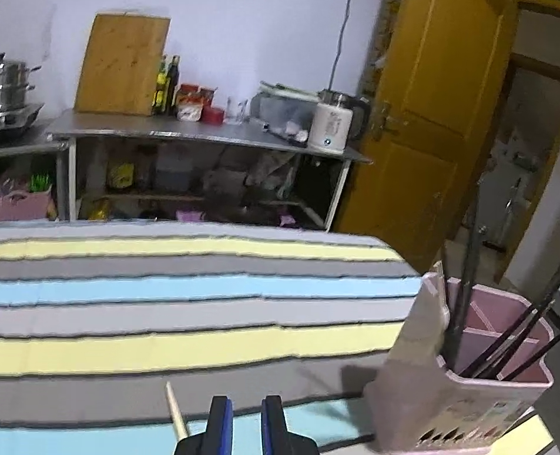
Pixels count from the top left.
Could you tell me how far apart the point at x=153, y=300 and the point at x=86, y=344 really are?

Looks like 0.10 metres.

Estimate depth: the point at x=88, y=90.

The point at x=88, y=90 sits about 1.25 metres away.

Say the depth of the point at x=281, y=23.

The camera is 1.48 metres from the point at x=281, y=23.

